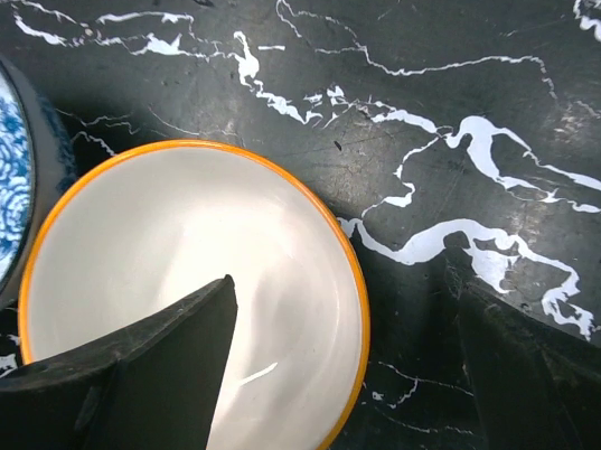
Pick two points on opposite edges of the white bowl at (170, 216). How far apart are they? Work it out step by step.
True size ≈ 11.0 cm
Opposite edges: (67, 193), (345, 419)
Size in pixels = √((345 − 67)² + (419 − 193)²) = 358 px
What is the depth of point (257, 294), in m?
0.171
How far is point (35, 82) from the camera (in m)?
0.194
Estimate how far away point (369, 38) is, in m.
0.175
